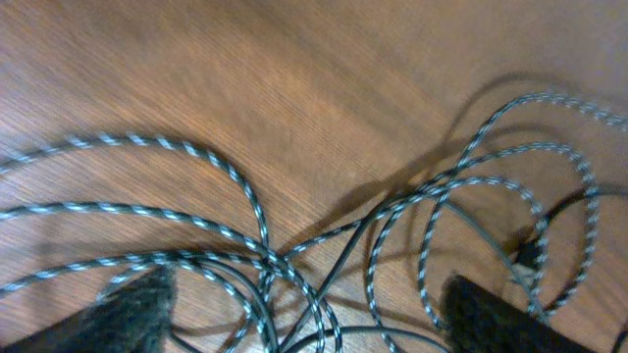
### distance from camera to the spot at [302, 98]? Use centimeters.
The depth of the spot at [302, 98] is 17.0 cm.

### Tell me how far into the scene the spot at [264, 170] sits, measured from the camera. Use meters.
Seen from the camera, the spot at [264, 170] lies at a depth of 0.169 m.

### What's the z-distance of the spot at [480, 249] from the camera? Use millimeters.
From where the picture was taken, the spot at [480, 249] is about 213 mm away.

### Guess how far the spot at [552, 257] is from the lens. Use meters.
Relative to the camera, the spot at [552, 257] sits at a depth of 0.231 m.

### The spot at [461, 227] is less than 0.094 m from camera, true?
No

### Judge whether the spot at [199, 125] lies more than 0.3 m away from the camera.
No

